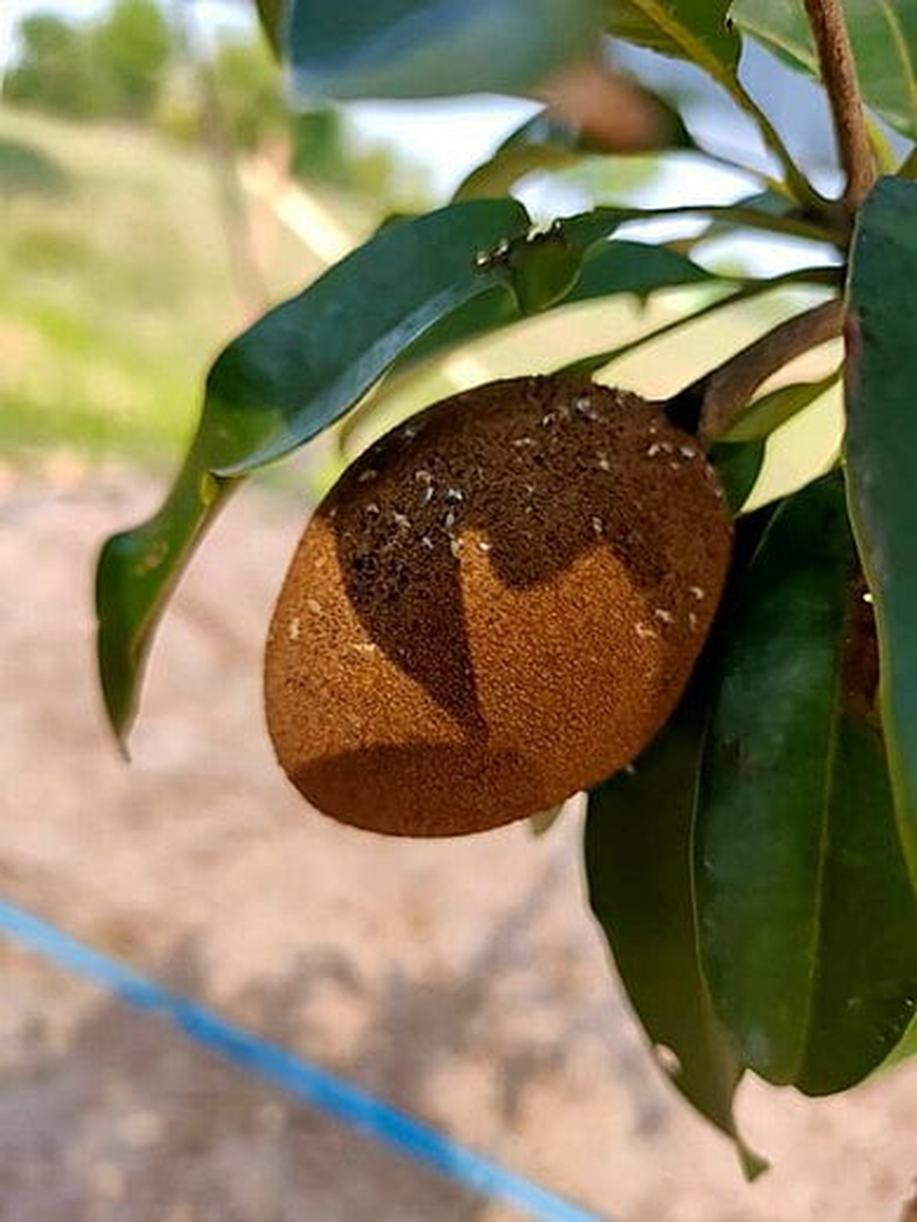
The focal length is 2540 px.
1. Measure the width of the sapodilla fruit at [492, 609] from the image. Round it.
About 5 centimetres
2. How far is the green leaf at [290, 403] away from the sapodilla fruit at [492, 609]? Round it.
About 4 centimetres
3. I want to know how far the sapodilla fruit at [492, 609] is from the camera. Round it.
About 31 centimetres
